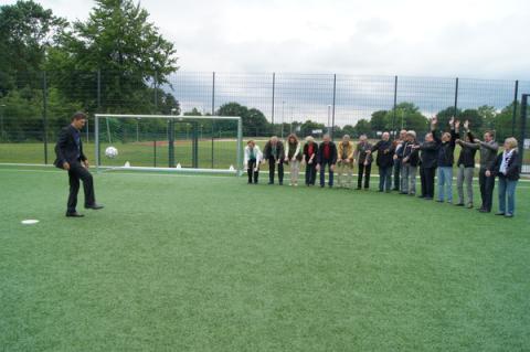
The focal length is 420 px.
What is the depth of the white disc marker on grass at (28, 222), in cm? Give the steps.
Edges: (20, 222), (39, 222)
Real size ≈ 30.7 cm
Size in pixels = 39 - 20 = 19 px
Distance = focal length · real size / size in pixels = 420 · 30.7 / 19 = 678.6 cm
